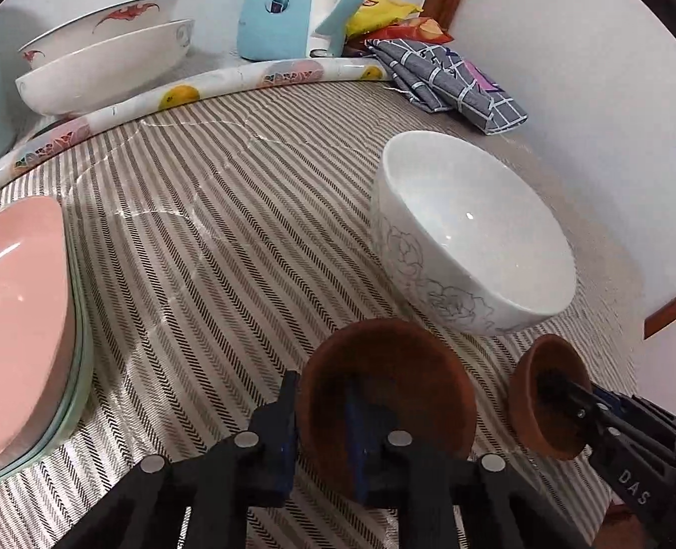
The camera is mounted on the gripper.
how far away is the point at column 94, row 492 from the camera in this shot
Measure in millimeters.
Close to 70 mm.
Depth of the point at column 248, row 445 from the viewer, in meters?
Roughly 0.07 m.
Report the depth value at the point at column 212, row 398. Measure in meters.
About 0.11 m from the camera.
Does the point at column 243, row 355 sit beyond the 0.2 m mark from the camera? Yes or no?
no
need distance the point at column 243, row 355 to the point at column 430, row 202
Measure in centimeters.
Estimated: 13 cm.
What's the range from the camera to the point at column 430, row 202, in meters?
It's roughly 0.17 m from the lens.
